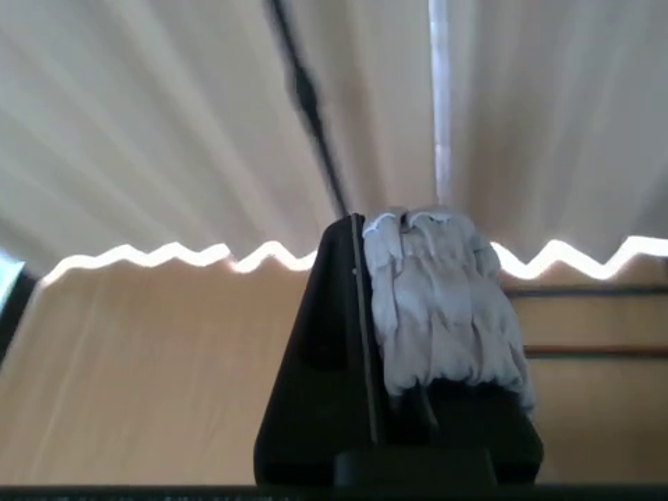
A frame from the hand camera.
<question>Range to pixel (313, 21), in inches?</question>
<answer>28.0 inches</answer>
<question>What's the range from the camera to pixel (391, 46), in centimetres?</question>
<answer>71.5 centimetres</answer>
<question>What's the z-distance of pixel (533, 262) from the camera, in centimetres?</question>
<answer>125.2 centimetres</answer>
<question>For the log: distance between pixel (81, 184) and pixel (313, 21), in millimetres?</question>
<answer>772 millimetres</answer>
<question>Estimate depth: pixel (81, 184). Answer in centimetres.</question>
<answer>114.1 centimetres</answer>
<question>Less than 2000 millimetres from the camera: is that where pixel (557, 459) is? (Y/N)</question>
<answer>Y</answer>
